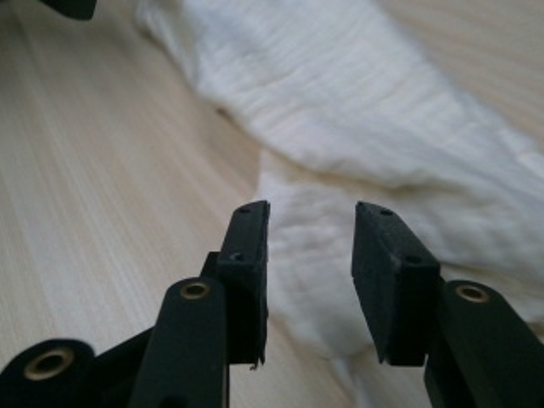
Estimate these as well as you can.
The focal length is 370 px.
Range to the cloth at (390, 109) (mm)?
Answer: 187mm.
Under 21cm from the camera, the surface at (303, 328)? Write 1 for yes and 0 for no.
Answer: 1
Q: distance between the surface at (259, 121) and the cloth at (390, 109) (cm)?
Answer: 7cm.
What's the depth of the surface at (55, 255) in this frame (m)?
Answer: 0.17m.
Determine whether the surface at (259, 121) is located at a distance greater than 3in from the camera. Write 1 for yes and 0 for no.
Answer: 1
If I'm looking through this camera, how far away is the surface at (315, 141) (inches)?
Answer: 7in.
